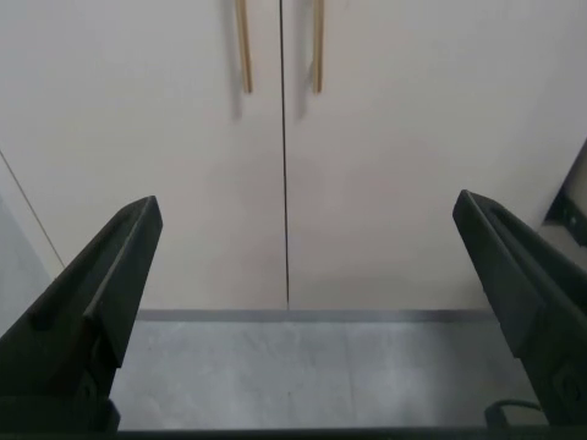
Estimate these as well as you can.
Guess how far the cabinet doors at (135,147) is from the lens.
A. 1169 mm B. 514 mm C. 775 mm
B

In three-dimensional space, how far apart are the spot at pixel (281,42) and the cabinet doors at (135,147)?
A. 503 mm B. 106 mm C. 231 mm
C

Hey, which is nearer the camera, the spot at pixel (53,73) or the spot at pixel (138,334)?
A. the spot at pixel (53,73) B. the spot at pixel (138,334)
A

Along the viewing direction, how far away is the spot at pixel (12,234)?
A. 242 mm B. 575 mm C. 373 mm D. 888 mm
B

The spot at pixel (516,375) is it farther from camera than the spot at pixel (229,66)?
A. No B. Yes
B

